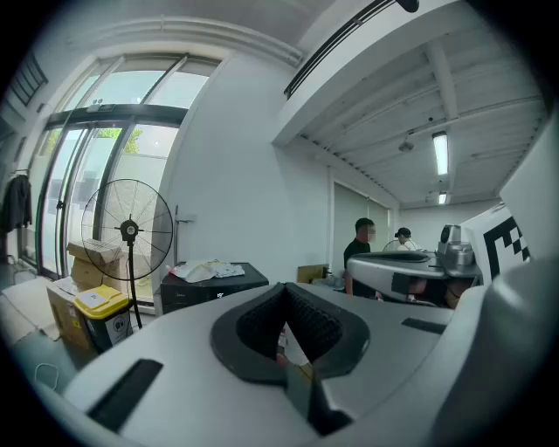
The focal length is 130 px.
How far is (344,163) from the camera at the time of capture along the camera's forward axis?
2.335m

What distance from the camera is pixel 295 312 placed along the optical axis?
0.089 m

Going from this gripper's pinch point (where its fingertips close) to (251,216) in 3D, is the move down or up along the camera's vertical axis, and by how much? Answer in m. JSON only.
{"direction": "up", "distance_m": 0.116}

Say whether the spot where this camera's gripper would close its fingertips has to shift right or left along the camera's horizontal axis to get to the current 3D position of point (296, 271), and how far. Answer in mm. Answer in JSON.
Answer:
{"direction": "right", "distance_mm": 200}

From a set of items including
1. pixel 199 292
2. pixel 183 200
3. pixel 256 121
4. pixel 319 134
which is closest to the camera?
pixel 199 292

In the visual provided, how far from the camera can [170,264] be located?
3.212 ft

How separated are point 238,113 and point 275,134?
21.70 inches

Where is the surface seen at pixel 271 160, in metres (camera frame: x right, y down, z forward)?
(-0.131, -0.787, 1.592)

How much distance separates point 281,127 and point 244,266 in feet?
5.106

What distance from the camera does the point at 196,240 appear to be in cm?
115.3

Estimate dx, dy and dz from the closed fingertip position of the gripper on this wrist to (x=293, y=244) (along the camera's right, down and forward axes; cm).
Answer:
(15.9, 25.9, 163.5)

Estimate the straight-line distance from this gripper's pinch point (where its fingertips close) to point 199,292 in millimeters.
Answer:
655

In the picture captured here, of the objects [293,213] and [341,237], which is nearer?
[293,213]

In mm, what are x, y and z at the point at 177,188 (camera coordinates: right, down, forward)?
(-995, -322, 1057)

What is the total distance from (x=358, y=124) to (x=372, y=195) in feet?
7.922

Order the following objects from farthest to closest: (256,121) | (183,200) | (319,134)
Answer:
1. (319,134)
2. (256,121)
3. (183,200)

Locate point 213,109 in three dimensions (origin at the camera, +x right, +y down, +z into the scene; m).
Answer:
(-0.813, -1.346, 1.192)

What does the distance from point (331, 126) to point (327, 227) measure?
1.532m

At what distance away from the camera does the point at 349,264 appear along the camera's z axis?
0.117 m

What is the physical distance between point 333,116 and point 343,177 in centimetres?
136.9

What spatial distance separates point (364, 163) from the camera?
7.662 ft

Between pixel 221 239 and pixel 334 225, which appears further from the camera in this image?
pixel 334 225

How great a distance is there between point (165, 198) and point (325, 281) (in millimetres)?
2187

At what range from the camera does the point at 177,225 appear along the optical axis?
1.048 m

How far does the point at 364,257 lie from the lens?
0.114m

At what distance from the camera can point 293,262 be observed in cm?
173.5

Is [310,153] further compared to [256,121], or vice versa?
[310,153]
